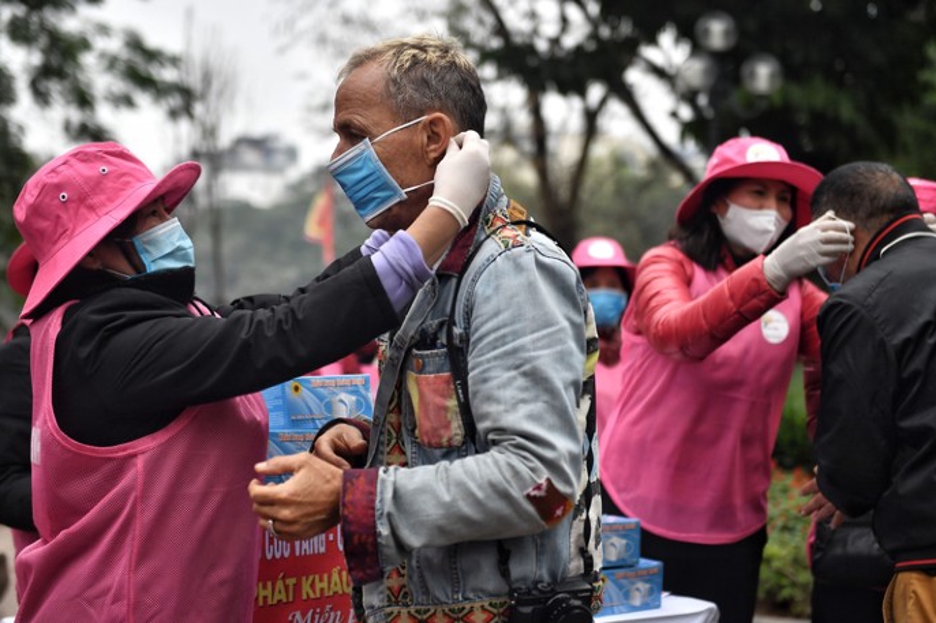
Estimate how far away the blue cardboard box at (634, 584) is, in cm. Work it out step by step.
Opposite edges: (602, 587), (662, 587)
Physical size: about 19.0 cm
Apparent size = 662 - 602 = 60 px
Focal length: about 1210 px
Depth = focal length * physical size / apparent size = 1210 * 19.0 / 60 = 383.2 cm
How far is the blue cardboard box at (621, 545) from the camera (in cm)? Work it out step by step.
Opposite edges: (620, 516), (620, 568)
Physical size: about 16.3 cm
Apparent size = 568 - 516 = 52 px
Depth = focal length * physical size / apparent size = 1210 * 16.3 / 52 = 379.3 cm
